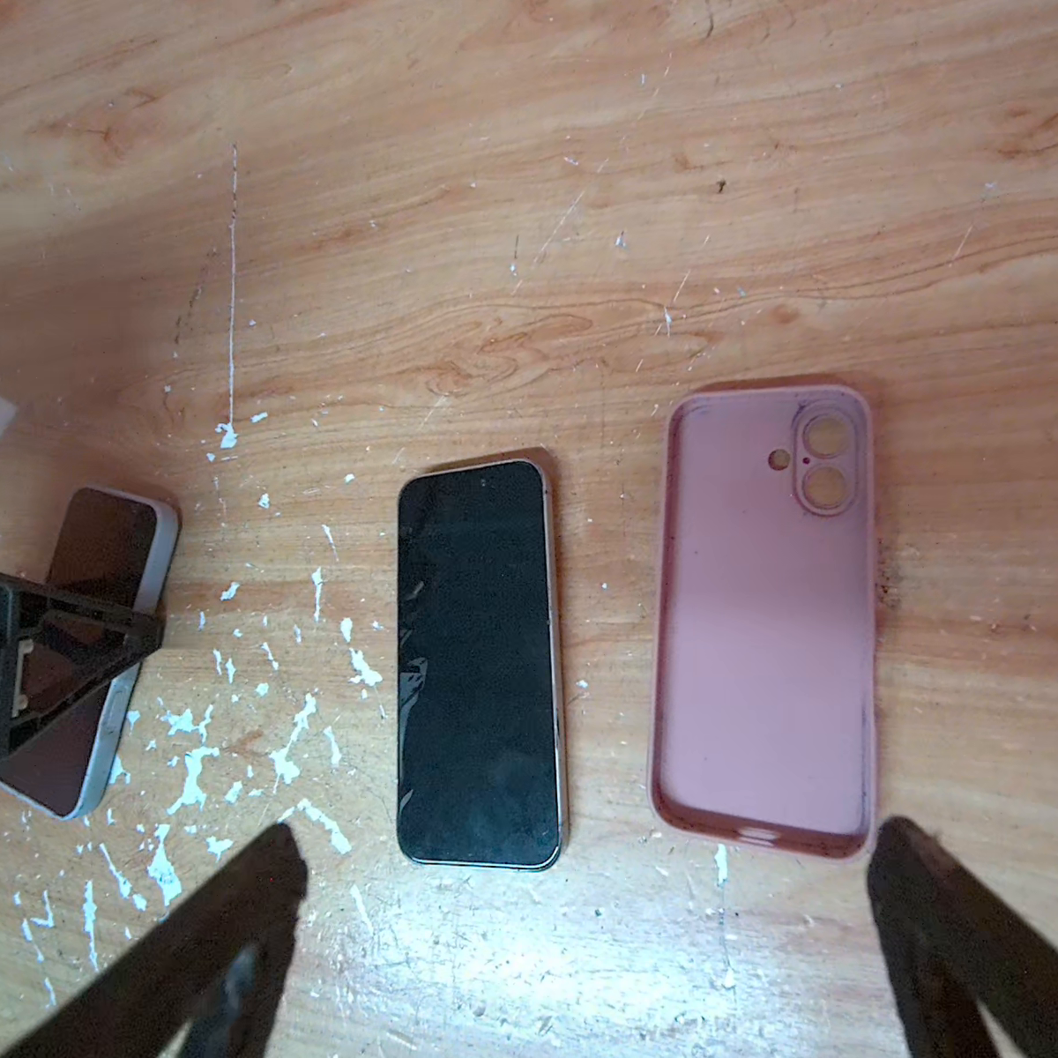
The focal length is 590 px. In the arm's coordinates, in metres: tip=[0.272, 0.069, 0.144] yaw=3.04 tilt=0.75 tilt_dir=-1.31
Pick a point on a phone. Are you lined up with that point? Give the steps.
Phone: at (481, 787)
Where the gripper would land if lowered vertically: (696, 742)
Gap right in the image ≈ -0.082 m
Gap up in the image ≈ -0.016 m
Image right, in the arm's axes = (cos(yaw), sin(yaw)) = (cos(3.04), sin(3.04)) = (-0.995, 0.101)
Image up, in the arm's axes = (-sin(yaw), cos(yaw)) = (-0.101, -0.995)
Move = gap right · image right + gap up · image up = -0.082 · (-0.995, 0.101) + (-0.016) · (-0.101, -0.995) = (0.083, 0.008) m
Goal = tip + move = (0.272, 0.069) + (0.083, 0.008) = (0.355, 0.077) m
Distance to move = √(0.083² + 0.008²) = 0.083 m
Lined up (within 0.02 m)? 0.083 ≥ 0.02, so no
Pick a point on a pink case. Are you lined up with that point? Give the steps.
Pink case: at (763, 747)
Where the gripper would land if lowered vertically: (696, 742)
Gap right in the image ≈ 0.023 m
Gap up in the image ≈ -0.001 m
Image right, in the arm's axes = (cos(yaw), sin(yaw)) = (cos(3.04), sin(3.04)) = (-0.995, 0.101)
Image up, in the arm's axes = (-sin(yaw), cos(yaw)) = (-0.101, -0.995)
Move = gap right · image right + gap up · image up = 0.023 · (-0.995, 0.101) + (-0.001) · (-0.101, -0.995) = (-0.023, 0.003) m
Goal = tip + move = (0.272, 0.069) + (-0.023, 0.003) = (0.249, 0.072) m
Distance to move = √((-0.023)² + 0.003²) = 0.023 m
Lined up (within 0.02 m)? 0.023 ≥ 0.02, so no
